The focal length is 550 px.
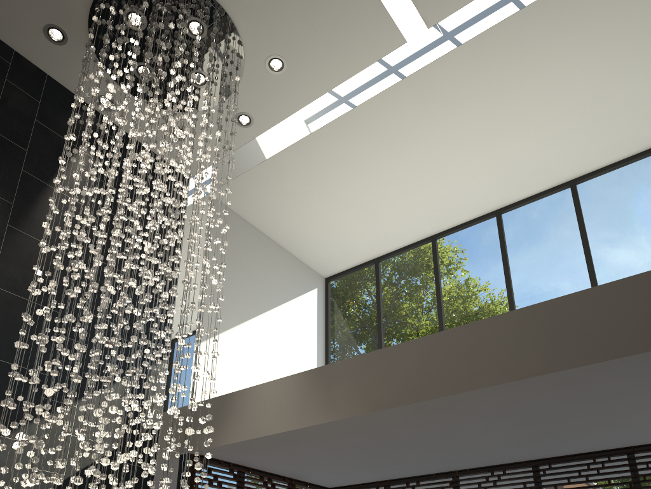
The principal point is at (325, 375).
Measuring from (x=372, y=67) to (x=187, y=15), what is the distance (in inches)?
64.6

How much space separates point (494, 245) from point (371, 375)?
334 centimetres

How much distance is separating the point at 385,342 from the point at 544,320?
370 cm

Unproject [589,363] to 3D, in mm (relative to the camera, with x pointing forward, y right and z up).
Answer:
(3287, 1580, 75)

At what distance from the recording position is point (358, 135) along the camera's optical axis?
567cm

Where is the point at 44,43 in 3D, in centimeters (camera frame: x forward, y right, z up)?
(473, -242, 287)

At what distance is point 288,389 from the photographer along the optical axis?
472 centimetres

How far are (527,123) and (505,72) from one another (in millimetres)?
705

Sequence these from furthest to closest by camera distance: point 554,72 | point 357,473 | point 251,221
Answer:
point 251,221 → point 357,473 → point 554,72

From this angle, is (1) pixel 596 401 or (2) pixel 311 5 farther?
(2) pixel 311 5

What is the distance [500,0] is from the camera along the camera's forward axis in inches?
173

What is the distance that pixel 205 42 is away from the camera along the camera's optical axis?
15.5ft

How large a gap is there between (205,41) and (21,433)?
11.8ft

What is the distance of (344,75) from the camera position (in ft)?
16.5

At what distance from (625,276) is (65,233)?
518 cm

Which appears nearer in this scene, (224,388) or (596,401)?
(596,401)

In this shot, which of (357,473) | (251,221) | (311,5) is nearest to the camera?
(311,5)

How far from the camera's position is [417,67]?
4940mm

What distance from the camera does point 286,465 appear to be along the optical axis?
227 inches

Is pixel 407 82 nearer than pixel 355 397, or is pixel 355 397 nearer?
pixel 355 397

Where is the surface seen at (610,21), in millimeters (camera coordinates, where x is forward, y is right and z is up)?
(4548, 2365, 2941)

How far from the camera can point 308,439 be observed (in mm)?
4821

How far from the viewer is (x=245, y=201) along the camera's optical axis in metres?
6.61
